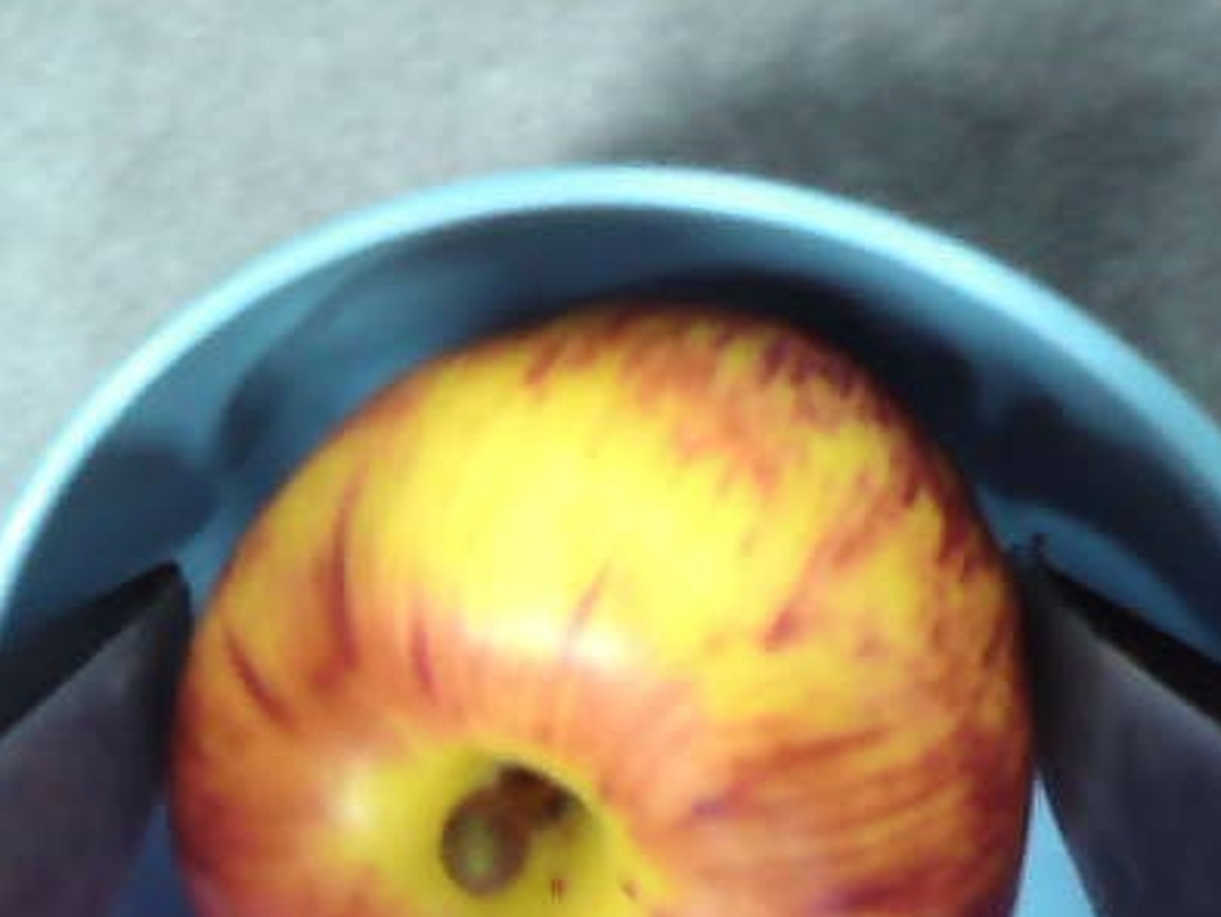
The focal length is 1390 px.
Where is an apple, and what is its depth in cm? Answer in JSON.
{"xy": [608, 658], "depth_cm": 9.7}
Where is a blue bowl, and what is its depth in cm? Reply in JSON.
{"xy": [1083, 450], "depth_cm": 11.9}
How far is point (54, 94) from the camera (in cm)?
17.9
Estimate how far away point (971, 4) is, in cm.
15.3
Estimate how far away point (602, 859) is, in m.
0.10
